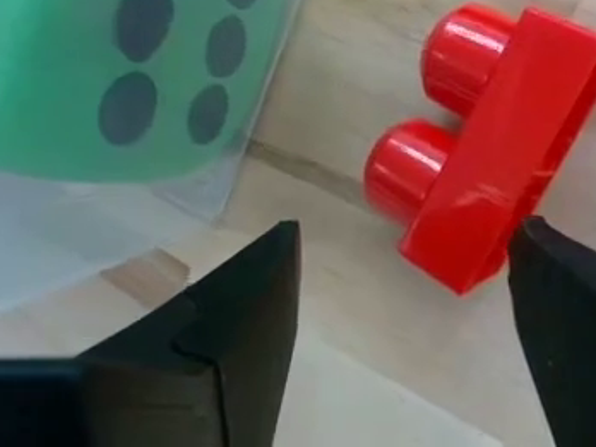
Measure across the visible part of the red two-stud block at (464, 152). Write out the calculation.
True span: about 6.2 cm
Endpoints: (406, 257), (543, 14)
Span in pixels = sqrt((543 - 406)^2 + (257 - 14)^2) = 279 px
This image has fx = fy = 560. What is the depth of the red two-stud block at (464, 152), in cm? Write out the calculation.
Distance from the camera = focal length * true span / span in pixels = 560 * 6.2 / 279 = 12.4 cm
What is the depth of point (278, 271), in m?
0.08
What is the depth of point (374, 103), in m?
0.16
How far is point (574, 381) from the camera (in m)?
0.08
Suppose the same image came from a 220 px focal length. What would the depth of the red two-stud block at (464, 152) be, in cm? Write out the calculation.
Distance from the camera = focal length * true span / span in pixels = 220 * 6.2 / 279 = 4.9 cm
